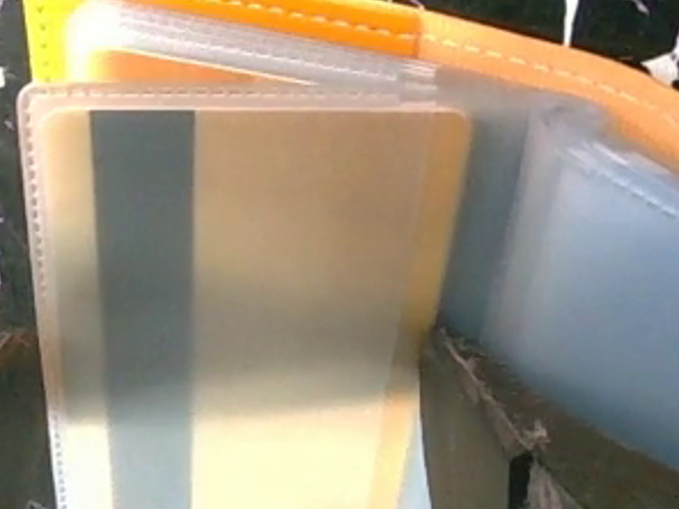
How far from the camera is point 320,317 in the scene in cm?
13.1

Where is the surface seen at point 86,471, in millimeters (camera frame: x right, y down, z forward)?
(-37, 31, 141)

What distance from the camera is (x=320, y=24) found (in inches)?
5.18

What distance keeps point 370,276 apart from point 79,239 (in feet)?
0.12

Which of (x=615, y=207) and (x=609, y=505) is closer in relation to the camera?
(x=609, y=505)

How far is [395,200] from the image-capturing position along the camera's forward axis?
0.12 meters

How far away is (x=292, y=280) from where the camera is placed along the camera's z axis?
12.7 cm

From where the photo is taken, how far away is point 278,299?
0.13m

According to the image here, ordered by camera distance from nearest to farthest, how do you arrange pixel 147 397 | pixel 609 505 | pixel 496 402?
1. pixel 609 505
2. pixel 496 402
3. pixel 147 397

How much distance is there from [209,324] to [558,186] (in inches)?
1.86

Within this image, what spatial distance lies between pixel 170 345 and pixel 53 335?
0.01 meters

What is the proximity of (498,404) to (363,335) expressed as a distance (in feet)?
0.10

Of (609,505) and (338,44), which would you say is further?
(338,44)

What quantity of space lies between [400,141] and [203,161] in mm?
23

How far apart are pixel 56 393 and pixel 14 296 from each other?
0.07m

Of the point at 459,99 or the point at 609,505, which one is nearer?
the point at 609,505

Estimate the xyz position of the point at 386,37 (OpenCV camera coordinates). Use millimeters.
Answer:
(6, -28, 128)

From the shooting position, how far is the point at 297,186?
0.12 metres

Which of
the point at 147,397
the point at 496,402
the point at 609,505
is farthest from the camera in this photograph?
the point at 147,397

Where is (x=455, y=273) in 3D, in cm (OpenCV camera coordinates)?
(1.5, 0.2, 12.9)

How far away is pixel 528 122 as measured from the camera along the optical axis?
0.12 meters

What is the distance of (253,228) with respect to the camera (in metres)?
0.12

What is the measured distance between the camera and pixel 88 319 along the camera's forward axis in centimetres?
12.7
